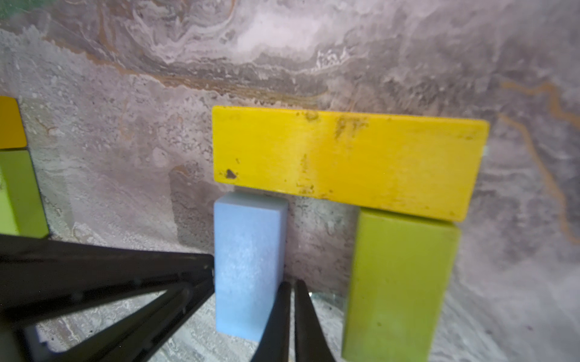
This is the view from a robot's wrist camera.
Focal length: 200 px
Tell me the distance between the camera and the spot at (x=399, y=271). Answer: ~7.0 cm
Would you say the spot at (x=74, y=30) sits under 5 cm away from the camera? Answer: no
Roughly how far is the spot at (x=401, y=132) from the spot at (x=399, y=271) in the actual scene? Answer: ~4.4 cm
